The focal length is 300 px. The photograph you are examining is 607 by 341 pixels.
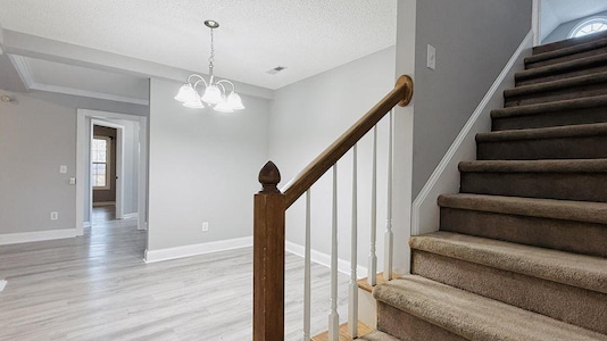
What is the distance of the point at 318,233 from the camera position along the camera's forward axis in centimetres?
387

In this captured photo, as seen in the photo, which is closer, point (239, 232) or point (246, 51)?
point (246, 51)

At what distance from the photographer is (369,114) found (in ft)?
4.53

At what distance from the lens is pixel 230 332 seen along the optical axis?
7.30ft

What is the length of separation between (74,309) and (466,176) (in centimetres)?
318

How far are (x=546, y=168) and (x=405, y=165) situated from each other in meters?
0.68

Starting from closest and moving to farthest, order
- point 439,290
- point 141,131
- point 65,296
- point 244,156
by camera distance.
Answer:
point 439,290, point 65,296, point 244,156, point 141,131

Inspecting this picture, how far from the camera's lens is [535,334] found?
2.87ft

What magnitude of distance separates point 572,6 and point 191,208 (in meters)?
6.26

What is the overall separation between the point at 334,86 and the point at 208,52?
1492 mm

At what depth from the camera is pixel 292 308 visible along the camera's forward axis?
256 centimetres

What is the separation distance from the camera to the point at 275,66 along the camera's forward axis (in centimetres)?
379

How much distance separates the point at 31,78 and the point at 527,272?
6.07 metres

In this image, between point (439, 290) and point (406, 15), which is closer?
point (439, 290)

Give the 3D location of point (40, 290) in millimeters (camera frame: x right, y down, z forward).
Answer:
(-2455, 1131, 2982)

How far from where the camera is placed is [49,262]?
152 inches

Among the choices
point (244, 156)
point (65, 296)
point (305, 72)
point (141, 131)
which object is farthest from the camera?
point (141, 131)

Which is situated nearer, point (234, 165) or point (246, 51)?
point (246, 51)

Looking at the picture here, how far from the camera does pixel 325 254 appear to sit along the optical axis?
12.5ft

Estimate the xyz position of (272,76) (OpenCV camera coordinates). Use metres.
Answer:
(-0.41, -1.28, 4.18)

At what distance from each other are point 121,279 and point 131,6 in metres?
2.62

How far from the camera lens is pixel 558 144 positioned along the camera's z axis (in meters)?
1.54

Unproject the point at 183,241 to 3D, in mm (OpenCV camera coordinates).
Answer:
(-1594, 961, 4145)
